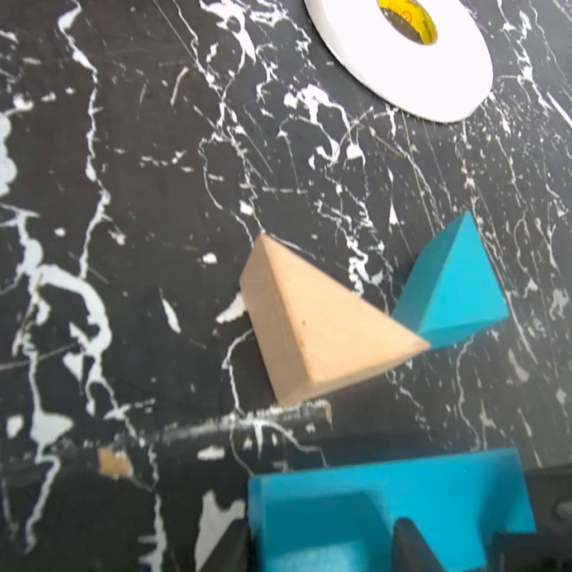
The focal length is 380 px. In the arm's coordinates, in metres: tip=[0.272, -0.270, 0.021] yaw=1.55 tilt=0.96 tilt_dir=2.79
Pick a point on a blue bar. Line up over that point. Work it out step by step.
Blue bar: at (381, 494)
Spot straight below the gripper: (325, 538)
Offset right in the image ≈ 0.009 m
Offset up in the image ≈ 0.010 m
Image right, in the arm's axes = (cos(yaw), sin(yaw)) = (cos(1.55), sin(1.55)) = (0.021, 1.000)
Image up, in the arm's axes = (-sin(yaw), cos(yaw)) = (-1.000, 0.021)
Move = offset right · image right + offset up · image up = 0.009 · (0.021, 1.000) + 0.010 · (-1.000, 0.021) = (-0.010, 0.009) m
Goal = tip + move = (0.272, -0.270) + (-0.010, 0.009) = (0.262, -0.261) m
Length of the move = √((-0.010)² + 0.009²) = 0.013 m
Lined up before the move (within 0.02 m)? 0.013 < 0.02, so yes
